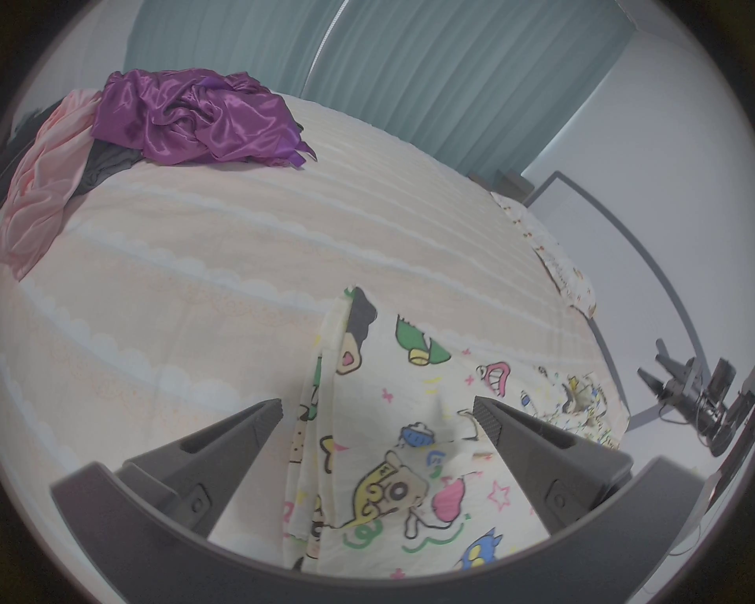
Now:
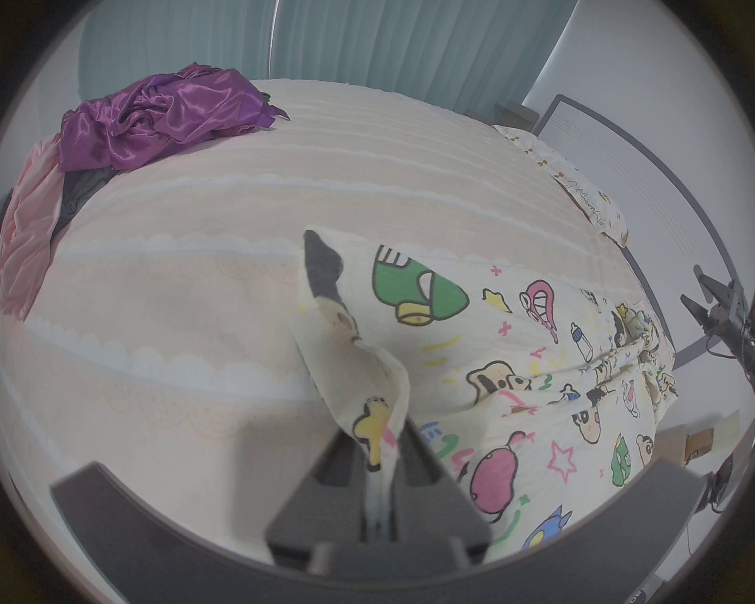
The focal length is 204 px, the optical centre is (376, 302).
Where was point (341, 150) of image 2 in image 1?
[358, 210]
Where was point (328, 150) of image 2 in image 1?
[347, 208]
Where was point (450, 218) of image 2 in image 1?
[436, 294]
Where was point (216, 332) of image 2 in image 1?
[247, 366]
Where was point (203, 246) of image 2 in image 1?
[236, 283]
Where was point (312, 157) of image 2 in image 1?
[334, 213]
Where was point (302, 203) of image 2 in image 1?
[323, 262]
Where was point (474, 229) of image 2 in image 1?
[453, 305]
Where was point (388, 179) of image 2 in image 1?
[393, 250]
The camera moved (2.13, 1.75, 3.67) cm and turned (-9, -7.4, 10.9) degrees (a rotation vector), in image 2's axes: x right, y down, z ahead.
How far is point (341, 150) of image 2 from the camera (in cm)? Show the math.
Same point in image 1: (358, 210)
Lens distortion: too large to triangulate
Estimated depth ~ 19.3 cm
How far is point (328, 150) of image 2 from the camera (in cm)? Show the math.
Same point in image 1: (347, 208)
Lens distortion: too large to triangulate
Estimated depth ~ 18.8 cm
